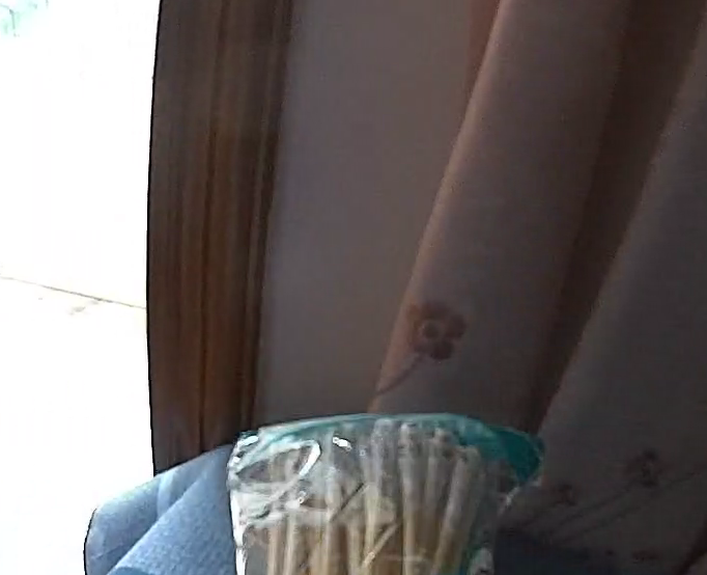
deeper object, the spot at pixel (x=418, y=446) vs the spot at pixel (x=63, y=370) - the spot at pixel (x=63, y=370)
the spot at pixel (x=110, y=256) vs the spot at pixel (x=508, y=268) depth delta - 196.0 cm
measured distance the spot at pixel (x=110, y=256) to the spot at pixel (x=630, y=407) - 217.0 cm
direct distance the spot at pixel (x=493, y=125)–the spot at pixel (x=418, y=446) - 8.6 cm
